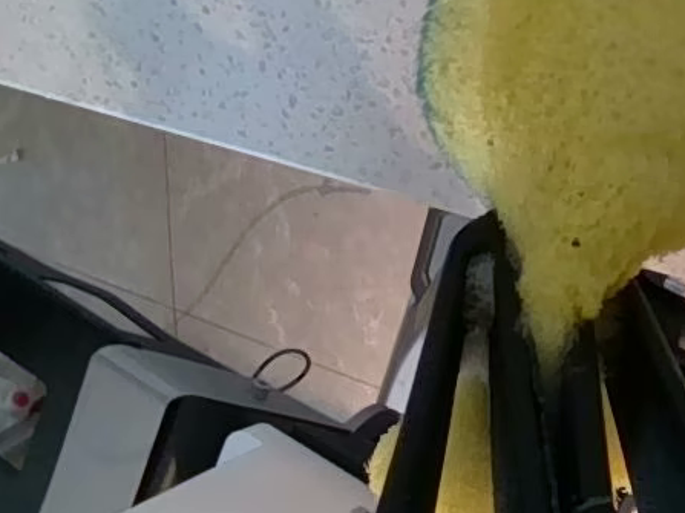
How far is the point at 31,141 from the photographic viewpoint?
1806 millimetres

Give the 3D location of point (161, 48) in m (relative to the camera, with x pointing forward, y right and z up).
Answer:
(0.401, -0.070, 0.082)

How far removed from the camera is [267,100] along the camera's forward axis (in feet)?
1.243

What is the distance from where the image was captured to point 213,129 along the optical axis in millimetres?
398

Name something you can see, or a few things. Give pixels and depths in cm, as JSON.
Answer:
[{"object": "sponge", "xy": [664, 25], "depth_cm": 10.2}]

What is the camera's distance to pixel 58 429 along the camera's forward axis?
52.6cm

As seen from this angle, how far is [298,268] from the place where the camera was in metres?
1.533

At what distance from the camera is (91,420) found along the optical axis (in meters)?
0.511

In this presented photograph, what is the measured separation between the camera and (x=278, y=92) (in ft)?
1.230

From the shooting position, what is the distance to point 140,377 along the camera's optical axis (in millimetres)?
497

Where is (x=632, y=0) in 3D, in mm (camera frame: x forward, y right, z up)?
(102, 30, 27)
